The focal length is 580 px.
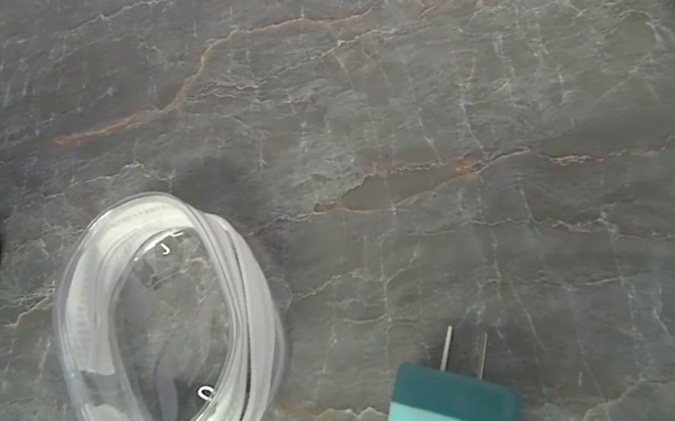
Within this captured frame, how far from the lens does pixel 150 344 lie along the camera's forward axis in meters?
0.268

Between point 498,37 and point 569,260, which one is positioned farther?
point 498,37

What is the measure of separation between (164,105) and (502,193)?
0.626ft

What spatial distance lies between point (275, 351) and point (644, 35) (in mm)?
203

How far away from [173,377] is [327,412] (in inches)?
2.86

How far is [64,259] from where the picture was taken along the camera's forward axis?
11.91 inches

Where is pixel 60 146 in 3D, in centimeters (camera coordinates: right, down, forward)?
(-16.0, -3.6, 33.5)

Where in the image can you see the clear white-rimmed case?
(167, 333)

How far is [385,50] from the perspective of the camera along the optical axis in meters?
0.287

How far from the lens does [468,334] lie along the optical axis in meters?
0.225

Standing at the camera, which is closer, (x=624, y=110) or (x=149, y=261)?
(x=624, y=110)

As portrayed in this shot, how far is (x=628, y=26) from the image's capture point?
25.0 cm

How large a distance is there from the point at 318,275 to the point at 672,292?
5.37 inches

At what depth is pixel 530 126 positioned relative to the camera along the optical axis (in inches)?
9.74

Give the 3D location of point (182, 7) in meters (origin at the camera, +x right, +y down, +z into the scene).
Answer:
(-0.095, -0.118, 0.347)

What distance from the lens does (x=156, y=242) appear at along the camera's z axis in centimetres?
27.4

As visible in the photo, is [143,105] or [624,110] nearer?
[624,110]

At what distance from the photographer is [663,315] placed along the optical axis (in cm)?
20.6
